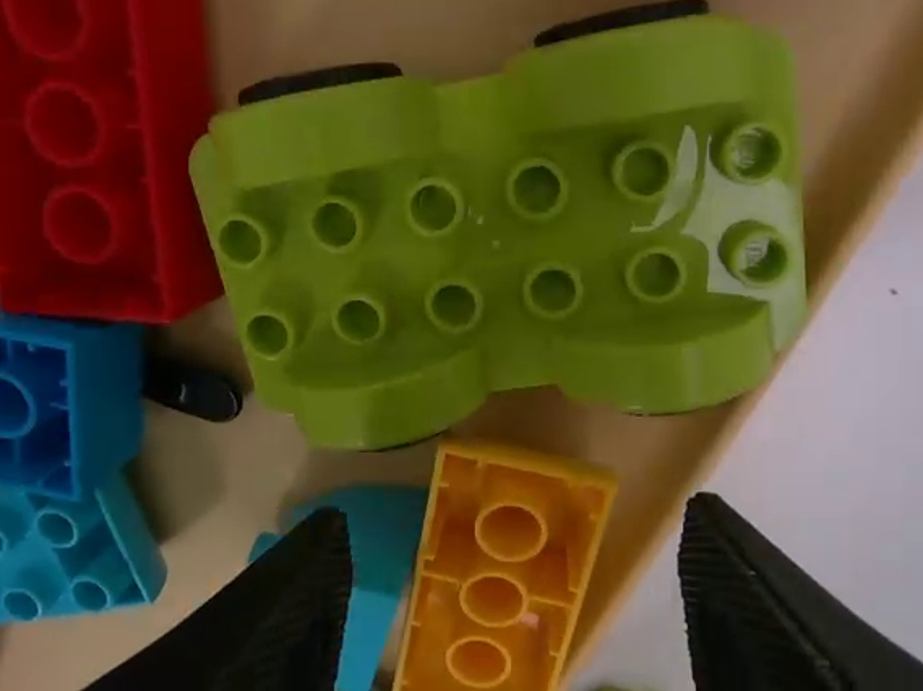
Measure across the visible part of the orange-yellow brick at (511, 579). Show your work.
Actual size ~ 3.1 cm
Edges: (415, 562), (582, 593)
Size in pixels = sqrt((582 - 415)**2 + (593 - 562)**2) = 170 px
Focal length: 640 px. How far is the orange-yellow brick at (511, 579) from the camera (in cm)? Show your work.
Distance = focal length * actual size / size in pixels = 640 * 3.1 / 170 = 11.7 cm
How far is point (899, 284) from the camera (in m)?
0.12
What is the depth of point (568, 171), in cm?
9.6
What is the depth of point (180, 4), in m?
0.10
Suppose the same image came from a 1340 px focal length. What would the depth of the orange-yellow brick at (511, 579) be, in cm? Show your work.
Distance = focal length * actual size / size in pixels = 1340 * 3.1 / 170 = 24.4 cm
